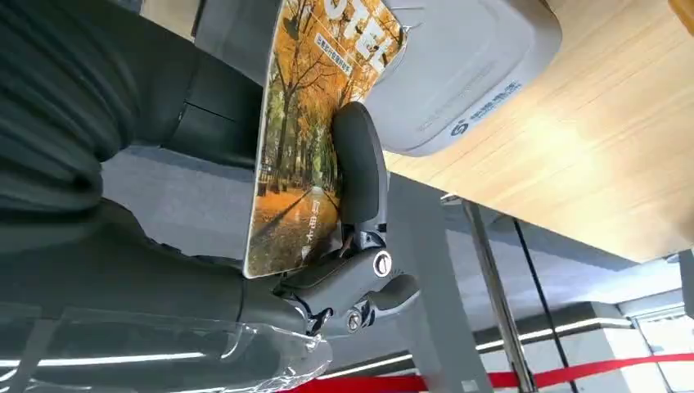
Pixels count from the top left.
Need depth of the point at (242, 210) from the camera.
Roughly 1.527 meters.
